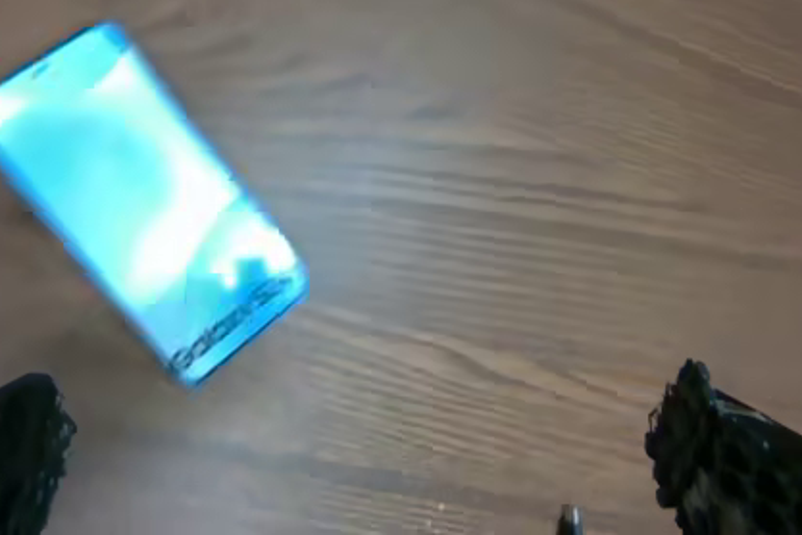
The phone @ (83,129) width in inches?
Approximately 3.0 inches

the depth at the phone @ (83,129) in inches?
Approximately 10.8 inches

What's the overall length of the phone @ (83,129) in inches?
Approximately 6.1 inches

